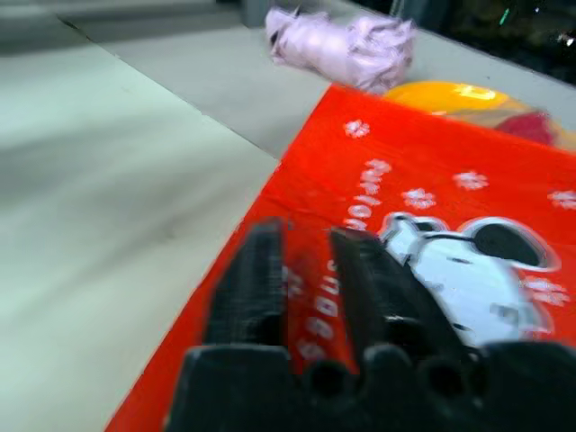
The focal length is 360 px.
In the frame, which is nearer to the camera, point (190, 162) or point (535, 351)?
point (535, 351)

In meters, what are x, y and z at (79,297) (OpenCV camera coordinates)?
(-0.101, 0.041, 0.177)

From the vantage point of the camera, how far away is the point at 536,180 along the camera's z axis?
0.161 meters

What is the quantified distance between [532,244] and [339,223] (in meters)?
0.077

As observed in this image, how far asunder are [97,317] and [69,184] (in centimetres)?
10.7

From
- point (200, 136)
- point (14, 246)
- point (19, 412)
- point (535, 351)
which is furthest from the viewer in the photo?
point (200, 136)

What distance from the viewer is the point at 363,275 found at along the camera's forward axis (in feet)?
0.255

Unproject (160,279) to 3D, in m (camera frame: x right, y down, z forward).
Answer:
(-0.064, 0.034, 0.187)

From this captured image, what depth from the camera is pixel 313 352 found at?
0.339 ft

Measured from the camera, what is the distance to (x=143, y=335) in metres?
0.166

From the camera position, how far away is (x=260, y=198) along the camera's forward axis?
0.524 ft

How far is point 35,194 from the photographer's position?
0.733ft

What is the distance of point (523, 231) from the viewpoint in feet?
0.479

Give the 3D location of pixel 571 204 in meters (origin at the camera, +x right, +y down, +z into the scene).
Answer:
(0.126, -0.004, 0.153)

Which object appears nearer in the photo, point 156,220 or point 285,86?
point 156,220

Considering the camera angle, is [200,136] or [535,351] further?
[200,136]

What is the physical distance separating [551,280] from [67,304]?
21.0cm

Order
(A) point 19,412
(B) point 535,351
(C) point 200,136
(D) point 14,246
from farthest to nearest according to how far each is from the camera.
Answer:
(C) point 200,136
(D) point 14,246
(A) point 19,412
(B) point 535,351

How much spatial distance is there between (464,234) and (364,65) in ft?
0.822

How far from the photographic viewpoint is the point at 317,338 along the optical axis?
0.108 metres

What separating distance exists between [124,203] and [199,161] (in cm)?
6.3

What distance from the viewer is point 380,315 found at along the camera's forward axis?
6.8 centimetres

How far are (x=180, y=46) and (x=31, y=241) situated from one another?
11.73 inches
